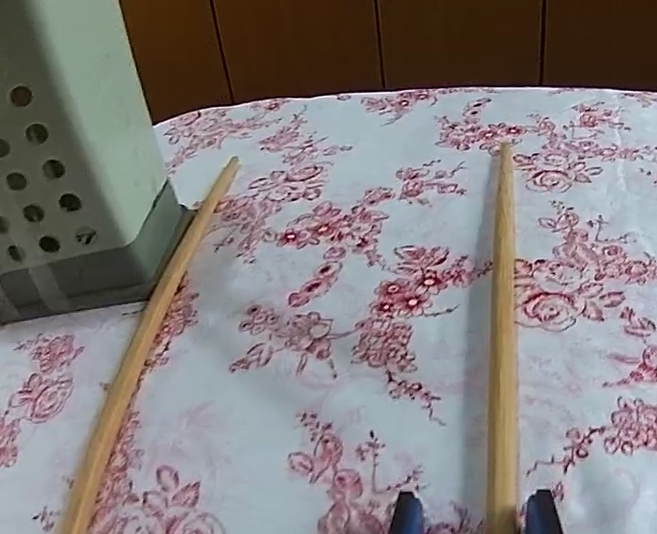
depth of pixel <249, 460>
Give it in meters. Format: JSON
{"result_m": 0.142}

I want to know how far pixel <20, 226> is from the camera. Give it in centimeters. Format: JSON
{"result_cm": 19.0}

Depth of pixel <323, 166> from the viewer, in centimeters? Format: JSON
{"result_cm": 25.4}

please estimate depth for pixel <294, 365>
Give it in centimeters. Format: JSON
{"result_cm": 16.5}

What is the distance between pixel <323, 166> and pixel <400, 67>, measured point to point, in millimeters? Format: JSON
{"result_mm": 1125}

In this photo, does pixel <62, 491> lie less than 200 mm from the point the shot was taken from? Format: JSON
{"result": true}

